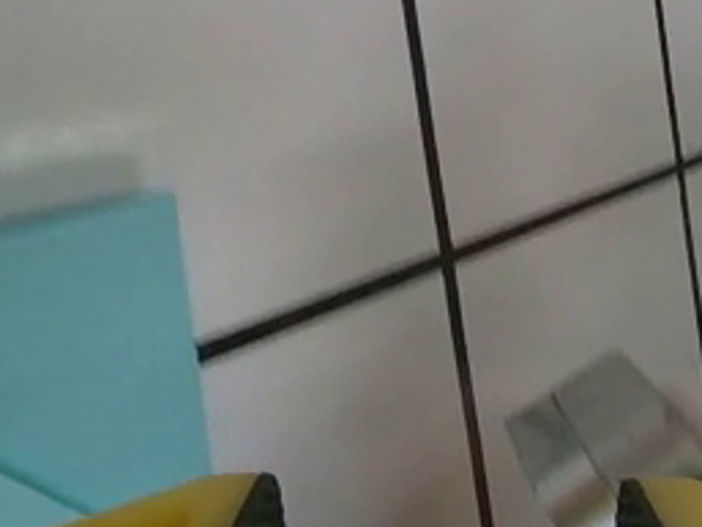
| farther from viewpoint point column 473, row 211 vs point column 1, row 203 | point column 473, row 211 |
| true distance point column 574, row 255 to point column 50, row 6 | 5.4 inches |
| nearest to cam (point column 574, row 255|point column 127, row 471) | point column 127, row 471 |
| point column 124, row 421 distance from viewpoint | 6.4 inches |
| estimated depth of point column 50, row 6 | 6.0 inches |
| point column 96, row 353 depth | 6.3 inches |
| straight-line distance point column 124, row 421 to point column 127, row 471 | 0.3 inches |
| point column 96, row 353 to point column 473, row 211 dist | 3.5 inches |
